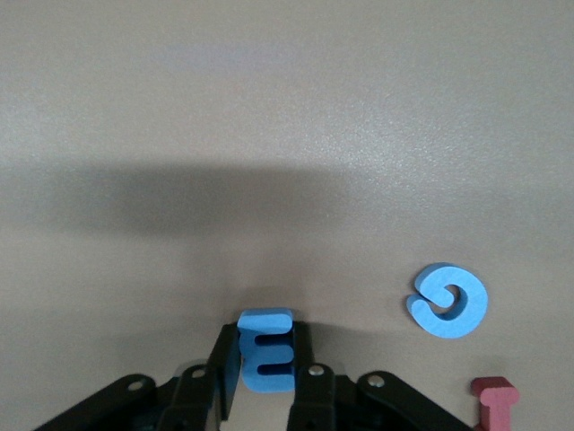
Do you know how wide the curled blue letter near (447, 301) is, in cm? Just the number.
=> 3.2
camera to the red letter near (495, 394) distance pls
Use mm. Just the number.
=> 152
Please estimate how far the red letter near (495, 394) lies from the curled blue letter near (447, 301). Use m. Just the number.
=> 0.048
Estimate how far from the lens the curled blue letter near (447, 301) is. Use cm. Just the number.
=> 14.8
